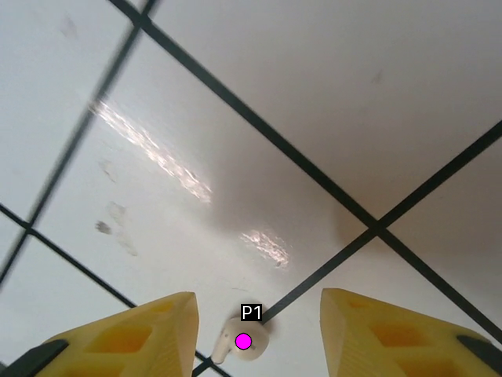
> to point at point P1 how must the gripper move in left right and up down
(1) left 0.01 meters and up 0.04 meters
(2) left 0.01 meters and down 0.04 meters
(2) left 0.01 meters and down 0.04 meters
